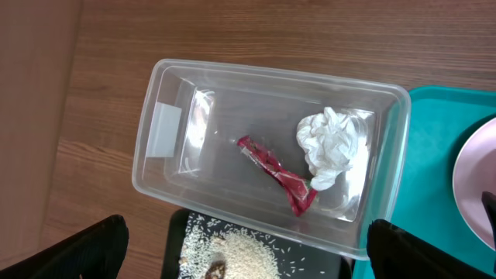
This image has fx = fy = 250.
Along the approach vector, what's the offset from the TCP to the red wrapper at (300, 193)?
21.3 cm
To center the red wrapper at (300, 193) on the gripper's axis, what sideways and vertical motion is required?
right by 7.2 cm, then down by 15.0 cm
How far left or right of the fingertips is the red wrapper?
right by 7.2 cm
